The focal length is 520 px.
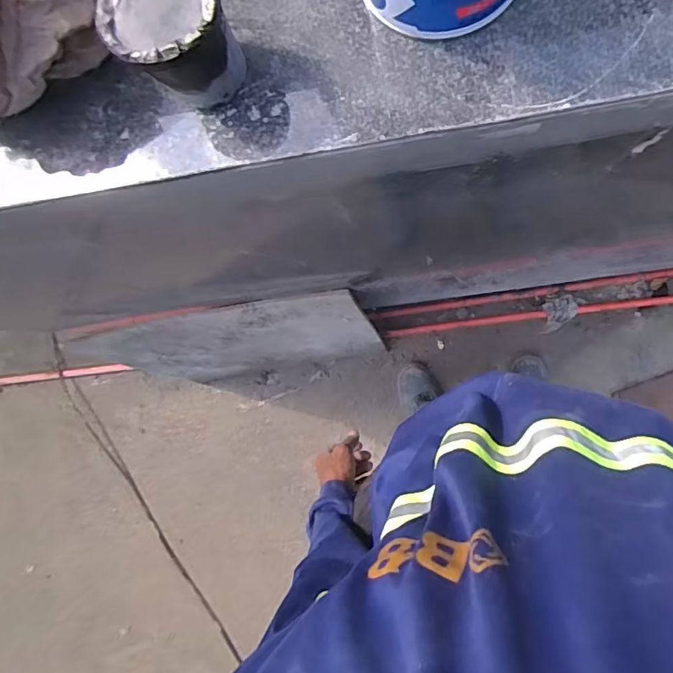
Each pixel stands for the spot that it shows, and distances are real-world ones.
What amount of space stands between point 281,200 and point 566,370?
0.936 meters

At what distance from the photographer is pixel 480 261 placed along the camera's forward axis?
1.431m

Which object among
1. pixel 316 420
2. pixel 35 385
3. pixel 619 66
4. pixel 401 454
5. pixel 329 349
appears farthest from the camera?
pixel 35 385

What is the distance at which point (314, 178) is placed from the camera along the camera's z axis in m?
1.470

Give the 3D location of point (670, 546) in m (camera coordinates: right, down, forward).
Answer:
(0.163, 0.102, 0.249)

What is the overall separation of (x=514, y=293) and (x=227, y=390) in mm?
875

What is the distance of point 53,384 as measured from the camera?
1.707 meters

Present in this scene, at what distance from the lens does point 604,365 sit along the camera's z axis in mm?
1366

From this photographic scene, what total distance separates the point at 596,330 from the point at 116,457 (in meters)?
1.454

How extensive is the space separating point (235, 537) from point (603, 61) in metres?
1.596

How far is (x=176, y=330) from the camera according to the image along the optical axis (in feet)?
3.552

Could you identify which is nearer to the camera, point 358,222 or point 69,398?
point 358,222

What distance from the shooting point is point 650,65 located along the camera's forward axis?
275 mm

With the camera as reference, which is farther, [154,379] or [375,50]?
[154,379]

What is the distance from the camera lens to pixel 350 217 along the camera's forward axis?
1.477m

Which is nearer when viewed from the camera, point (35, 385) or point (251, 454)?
point (251, 454)

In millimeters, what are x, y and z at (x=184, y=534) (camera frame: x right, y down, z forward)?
(-444, 578, 1576)

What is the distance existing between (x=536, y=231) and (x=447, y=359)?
429mm

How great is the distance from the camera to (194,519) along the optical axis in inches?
61.70

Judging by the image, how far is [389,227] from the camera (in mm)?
1442

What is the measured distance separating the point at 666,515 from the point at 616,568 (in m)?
0.061

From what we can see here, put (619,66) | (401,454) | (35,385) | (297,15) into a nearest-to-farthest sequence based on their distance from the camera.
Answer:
(619,66) < (297,15) < (401,454) < (35,385)

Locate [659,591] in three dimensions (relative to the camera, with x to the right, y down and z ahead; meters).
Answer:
(0.140, 0.110, 0.222)
